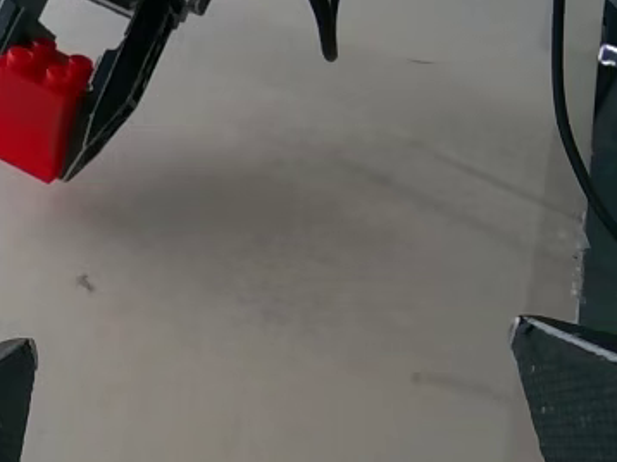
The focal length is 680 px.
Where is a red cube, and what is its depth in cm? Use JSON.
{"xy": [38, 109], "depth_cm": 25.7}
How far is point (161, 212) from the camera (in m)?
0.28
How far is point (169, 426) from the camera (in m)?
0.21
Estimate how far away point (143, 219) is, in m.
0.28
